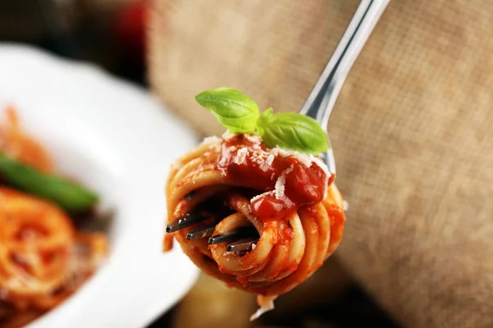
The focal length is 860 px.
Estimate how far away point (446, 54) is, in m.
0.321
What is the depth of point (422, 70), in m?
0.327
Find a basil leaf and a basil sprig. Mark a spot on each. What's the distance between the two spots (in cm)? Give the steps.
Basil leaf: at (292, 132), depth ≈ 25.1 cm
Basil sprig: at (266, 122), depth ≈ 25.7 cm
Offset in the image plane ≈ 0.8 cm
Depth offset = 25.7 - 25.1 = 0.6 cm
Distance = √(offset in the image plane² + depth offset²) = √(0.8² + 0.6²) = 1.0 cm
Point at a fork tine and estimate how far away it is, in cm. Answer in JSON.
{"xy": [233, 234], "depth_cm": 24.3}
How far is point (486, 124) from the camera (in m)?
0.316
